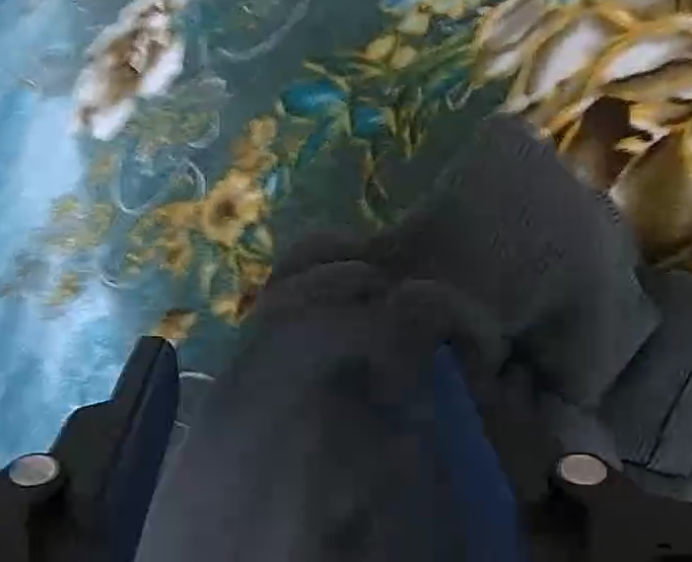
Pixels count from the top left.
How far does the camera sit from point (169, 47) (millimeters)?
roughly 430 millimeters
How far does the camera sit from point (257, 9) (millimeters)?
roughly 378 millimeters
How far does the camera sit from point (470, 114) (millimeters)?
roughly 253 millimeters
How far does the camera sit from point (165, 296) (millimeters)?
roughly 328 millimeters
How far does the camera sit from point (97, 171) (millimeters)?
roughly 427 millimeters
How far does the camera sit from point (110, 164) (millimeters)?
roughly 418 millimeters
